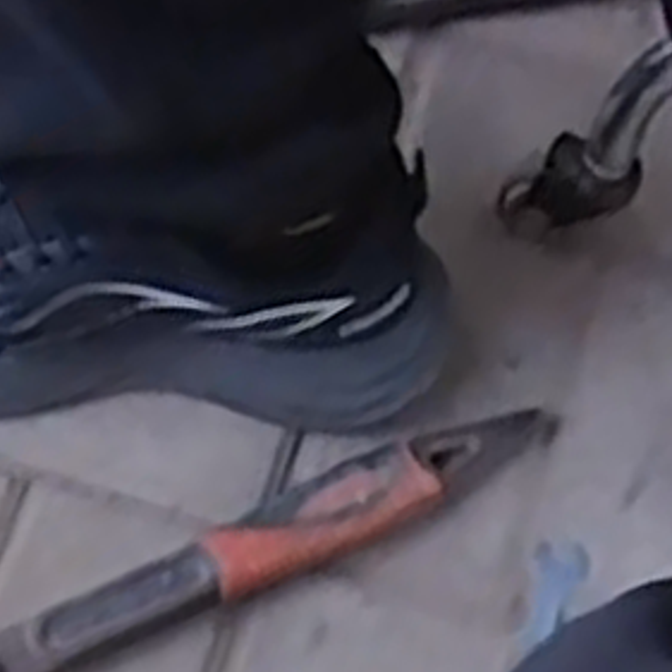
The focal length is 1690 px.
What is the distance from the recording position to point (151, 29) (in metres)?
0.54

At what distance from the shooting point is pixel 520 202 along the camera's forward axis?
30.06 inches

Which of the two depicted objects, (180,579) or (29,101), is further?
(180,579)

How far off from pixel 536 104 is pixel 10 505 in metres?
0.32

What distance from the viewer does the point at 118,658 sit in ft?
2.05

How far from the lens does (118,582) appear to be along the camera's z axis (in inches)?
25.26

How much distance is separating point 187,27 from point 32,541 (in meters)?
0.23

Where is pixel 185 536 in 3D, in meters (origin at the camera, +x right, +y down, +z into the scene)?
(-0.059, 0.079, 0.665)

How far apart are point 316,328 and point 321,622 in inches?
4.51

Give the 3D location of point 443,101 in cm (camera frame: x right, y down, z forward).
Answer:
(4.9, -10.9, 82.0)

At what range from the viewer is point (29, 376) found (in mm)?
672

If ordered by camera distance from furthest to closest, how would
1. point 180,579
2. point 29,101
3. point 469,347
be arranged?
point 469,347 > point 180,579 > point 29,101

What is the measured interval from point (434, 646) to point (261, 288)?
0.509 ft

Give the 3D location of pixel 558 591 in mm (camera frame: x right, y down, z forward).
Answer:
(87, 100, 669)

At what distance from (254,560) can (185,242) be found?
0.418ft

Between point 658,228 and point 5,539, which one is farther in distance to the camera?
point 658,228

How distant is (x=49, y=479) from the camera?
68.2 centimetres

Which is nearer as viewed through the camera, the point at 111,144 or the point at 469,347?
the point at 111,144

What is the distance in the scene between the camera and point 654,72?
0.71m

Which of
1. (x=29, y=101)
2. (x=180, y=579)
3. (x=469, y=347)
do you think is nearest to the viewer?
(x=29, y=101)

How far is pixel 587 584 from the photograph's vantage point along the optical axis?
67.0cm

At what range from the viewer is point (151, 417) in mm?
699

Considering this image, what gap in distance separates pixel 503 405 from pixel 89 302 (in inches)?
7.17
